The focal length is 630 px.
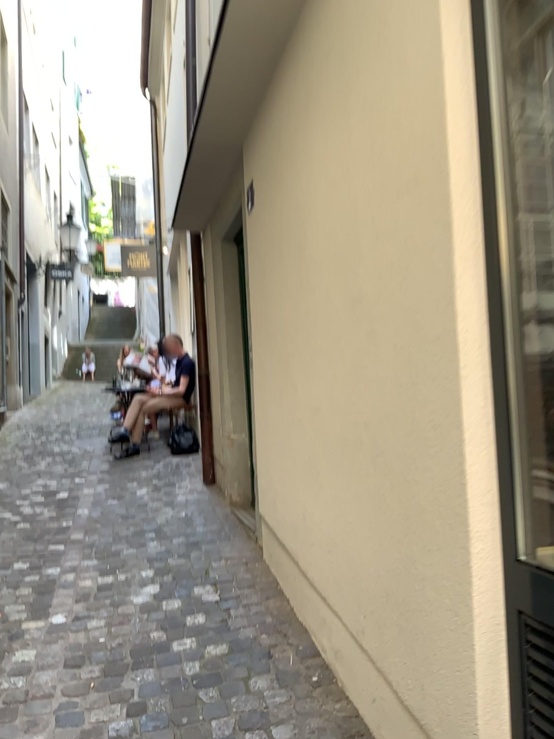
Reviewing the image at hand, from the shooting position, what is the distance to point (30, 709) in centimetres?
225

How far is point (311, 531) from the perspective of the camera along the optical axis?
2613 mm

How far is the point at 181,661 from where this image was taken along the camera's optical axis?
2.51 meters

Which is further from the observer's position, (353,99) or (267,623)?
(267,623)

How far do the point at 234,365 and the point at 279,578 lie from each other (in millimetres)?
1979

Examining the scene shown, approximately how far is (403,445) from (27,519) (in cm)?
362

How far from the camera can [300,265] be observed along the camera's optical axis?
2635 mm

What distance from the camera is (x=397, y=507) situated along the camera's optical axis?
1.74m

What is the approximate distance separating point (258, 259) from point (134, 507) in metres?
2.35

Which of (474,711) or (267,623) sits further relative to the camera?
(267,623)

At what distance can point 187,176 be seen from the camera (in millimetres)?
4325

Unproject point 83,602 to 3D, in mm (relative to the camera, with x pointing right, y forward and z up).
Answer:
(-945, 3105, -1141)

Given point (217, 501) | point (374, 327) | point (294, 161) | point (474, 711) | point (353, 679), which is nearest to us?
point (474, 711)

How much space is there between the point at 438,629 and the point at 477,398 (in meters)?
0.58

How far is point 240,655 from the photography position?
2535 millimetres

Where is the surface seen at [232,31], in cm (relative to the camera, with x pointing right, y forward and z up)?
(-19, 267, 142)

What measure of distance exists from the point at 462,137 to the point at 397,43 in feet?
1.33

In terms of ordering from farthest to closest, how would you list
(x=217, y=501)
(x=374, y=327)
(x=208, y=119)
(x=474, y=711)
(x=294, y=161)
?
(x=217, y=501) > (x=208, y=119) > (x=294, y=161) > (x=374, y=327) > (x=474, y=711)

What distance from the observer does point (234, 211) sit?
4.43m

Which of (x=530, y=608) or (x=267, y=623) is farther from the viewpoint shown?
(x=267, y=623)

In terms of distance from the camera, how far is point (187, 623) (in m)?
2.84

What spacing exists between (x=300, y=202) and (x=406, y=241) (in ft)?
3.50

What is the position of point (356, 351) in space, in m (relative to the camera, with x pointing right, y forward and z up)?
(0.25, 2.02, 0.06)
